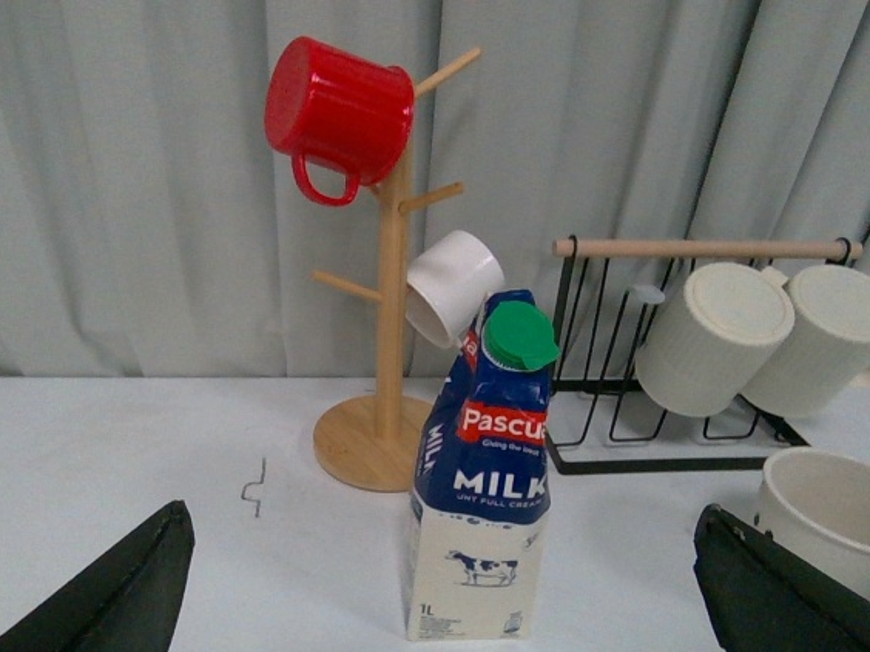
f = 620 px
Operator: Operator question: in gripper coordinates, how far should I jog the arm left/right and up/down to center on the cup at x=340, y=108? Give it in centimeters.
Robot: The gripper should go 2.9 centimeters to the left and 2.9 centimeters up.
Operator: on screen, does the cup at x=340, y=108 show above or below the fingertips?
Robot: The cup at x=340, y=108 appears above the fingertips in the image.
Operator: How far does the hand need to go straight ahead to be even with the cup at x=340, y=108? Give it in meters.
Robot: Around 0.301 meters to go.
